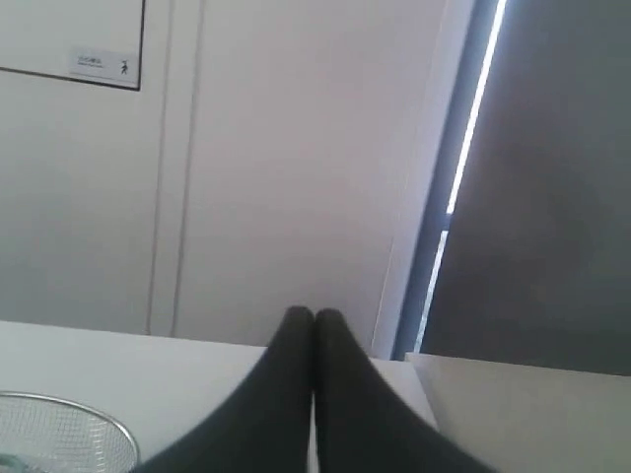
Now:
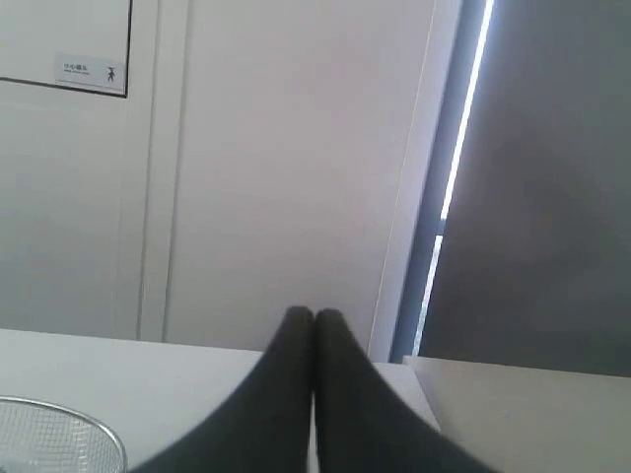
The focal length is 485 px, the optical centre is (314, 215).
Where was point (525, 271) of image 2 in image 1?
[528, 270]
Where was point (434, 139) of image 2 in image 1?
[441, 138]
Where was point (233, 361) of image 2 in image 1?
[239, 355]
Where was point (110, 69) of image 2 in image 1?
[124, 62]
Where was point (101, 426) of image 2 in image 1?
[116, 423]
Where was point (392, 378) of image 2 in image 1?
[392, 376]
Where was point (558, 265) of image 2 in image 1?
[562, 265]
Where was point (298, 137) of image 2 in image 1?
[306, 134]
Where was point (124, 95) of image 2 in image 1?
[137, 88]
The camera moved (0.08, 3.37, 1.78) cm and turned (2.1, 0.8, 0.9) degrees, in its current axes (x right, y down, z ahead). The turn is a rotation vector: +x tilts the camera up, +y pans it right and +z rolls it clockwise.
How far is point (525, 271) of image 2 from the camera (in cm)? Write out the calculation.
Same point in image 1: (528, 270)
Lens distortion: small
With the camera's turn undone = (528, 270) rotated by (-2.1, -0.8, -0.9) degrees = (522, 284)
Parallax in y = 284 - 271 = 13 px
Pixels from centre = 284 - 215 = 69 px
Depth = (focal length * move down - pixels from centre * move ahead) / parallax = (485 * 3.37 - 69 * 1.78) / 13 = (1634.45 - 122.82) / 13 = 1511.63 / 13 = 116.3 cm
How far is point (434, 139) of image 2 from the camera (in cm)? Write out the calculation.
Same point in image 1: (441, 138)
Lens distortion: small
With the camera's turn undone = (441, 138) rotated by (-2.1, -0.8, -0.9) degrees = (432, 154)
Parallax in y = 154 - 139 = 15 px
Pixels from centre = 154 - 215 = -61 px
Depth = (focal length * move down - pixels from centre * move ahead) / parallax = (485 * 3.37 - (-61) * 1.78) / 15 = (1634.45 - (-108.58)) / 15 = 1743.03 / 15 = 116.2 cm
